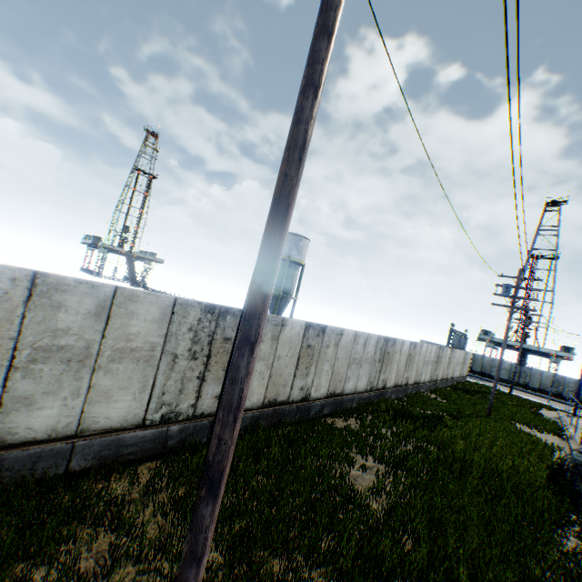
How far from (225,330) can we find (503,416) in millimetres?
22245

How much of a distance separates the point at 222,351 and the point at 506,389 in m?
45.9

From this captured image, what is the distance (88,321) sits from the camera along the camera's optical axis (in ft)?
17.6

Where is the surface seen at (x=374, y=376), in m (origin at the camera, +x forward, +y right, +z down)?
(15.07, 4.31, 4.40)

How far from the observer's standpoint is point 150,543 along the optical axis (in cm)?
427

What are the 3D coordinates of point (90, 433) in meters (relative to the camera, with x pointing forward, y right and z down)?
(5.66, -3.90, 2.77)

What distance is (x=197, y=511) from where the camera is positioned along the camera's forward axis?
7.97 ft

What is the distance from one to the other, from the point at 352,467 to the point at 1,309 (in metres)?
8.88

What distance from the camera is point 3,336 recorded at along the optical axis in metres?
4.54

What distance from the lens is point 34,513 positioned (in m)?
4.34

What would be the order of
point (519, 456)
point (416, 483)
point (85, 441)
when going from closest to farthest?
point (85, 441) < point (416, 483) < point (519, 456)

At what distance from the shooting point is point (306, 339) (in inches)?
407

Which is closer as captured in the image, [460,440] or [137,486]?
[137,486]

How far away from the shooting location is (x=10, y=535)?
3.92 m

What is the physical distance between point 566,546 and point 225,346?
9982mm

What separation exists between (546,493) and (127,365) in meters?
12.6

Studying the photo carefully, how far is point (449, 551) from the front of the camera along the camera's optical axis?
19.2 feet

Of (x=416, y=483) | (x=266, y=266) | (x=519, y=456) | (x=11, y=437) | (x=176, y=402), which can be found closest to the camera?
(x=266, y=266)

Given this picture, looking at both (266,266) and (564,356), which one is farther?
(564,356)

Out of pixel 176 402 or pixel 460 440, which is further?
pixel 460 440

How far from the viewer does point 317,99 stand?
2.61m

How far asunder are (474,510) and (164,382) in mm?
8287

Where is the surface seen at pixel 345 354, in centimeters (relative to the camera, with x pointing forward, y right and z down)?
(1250, 232, 271)
